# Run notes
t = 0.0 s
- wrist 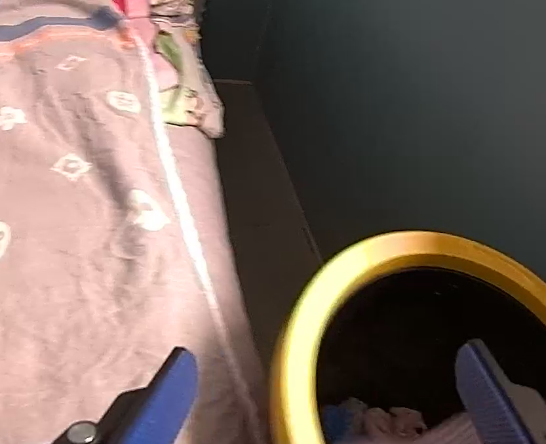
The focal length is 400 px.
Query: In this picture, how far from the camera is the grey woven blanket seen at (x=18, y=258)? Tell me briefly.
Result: 11.6 inches or so.
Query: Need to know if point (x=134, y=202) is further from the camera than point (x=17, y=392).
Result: yes
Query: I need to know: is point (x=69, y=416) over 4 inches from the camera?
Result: yes
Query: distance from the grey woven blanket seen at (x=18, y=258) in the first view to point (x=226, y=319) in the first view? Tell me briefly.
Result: I get 7.5 inches.
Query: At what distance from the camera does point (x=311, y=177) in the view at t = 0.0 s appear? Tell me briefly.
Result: Somewhere near 42.2 inches.
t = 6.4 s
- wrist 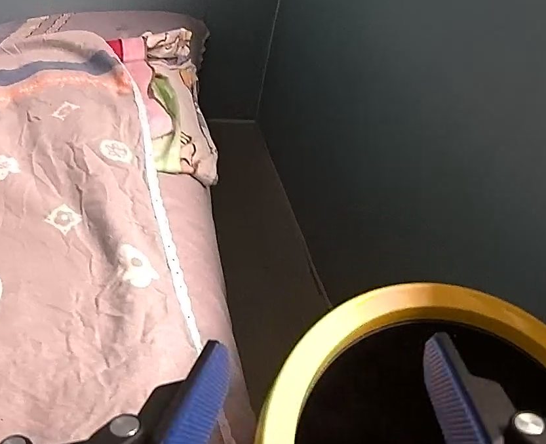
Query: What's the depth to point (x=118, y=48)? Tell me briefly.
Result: Somewhere near 28.1 inches.
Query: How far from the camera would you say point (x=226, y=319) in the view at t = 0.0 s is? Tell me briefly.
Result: Roughly 12.2 inches.
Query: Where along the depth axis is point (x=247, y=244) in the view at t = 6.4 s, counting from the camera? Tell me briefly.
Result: The depth is 43.4 inches.
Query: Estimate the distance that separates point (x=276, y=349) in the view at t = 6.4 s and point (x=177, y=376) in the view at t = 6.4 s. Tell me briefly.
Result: About 23.8 inches apart.
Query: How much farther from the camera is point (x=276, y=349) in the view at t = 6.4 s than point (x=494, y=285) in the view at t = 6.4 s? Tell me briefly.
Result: Depth difference is 15.6 inches.
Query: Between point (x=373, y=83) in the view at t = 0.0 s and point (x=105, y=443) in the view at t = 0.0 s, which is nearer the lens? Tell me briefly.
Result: The nearer one is point (x=105, y=443) in the view at t = 0.0 s.
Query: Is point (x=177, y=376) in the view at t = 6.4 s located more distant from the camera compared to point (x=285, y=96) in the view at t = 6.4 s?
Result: no
